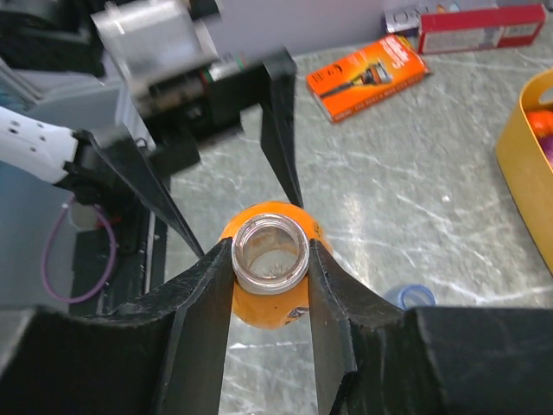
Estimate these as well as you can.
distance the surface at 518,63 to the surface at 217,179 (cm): 54.2
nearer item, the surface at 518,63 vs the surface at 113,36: surface at 113,36
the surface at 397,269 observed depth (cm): 46.9
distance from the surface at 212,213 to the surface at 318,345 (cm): 47.1
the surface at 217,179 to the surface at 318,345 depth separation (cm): 47.7
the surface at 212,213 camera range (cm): 55.0
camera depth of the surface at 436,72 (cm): 58.3
